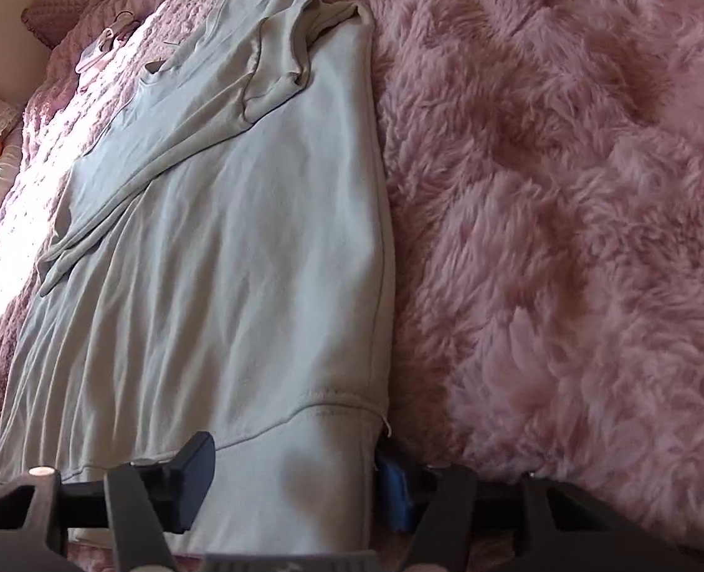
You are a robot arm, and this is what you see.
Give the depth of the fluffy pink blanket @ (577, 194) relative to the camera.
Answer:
The fluffy pink blanket @ (577, 194) sits about 0.140 meters away.
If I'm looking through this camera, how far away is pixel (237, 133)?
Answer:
About 0.325 meters from the camera.
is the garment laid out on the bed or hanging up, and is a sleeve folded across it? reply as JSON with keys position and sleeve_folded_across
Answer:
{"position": "laid out", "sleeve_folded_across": true}
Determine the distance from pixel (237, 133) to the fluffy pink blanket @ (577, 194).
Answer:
Looks like 0.256 meters.
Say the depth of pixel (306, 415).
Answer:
Depth: 0.151 meters.
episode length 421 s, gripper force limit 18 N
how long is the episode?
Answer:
421 s
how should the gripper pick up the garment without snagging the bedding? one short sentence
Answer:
Pinch only the garment's edge and lift slowly, keeping the jaws clear of the long pile underneath.
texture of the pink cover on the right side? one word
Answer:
Fluffy
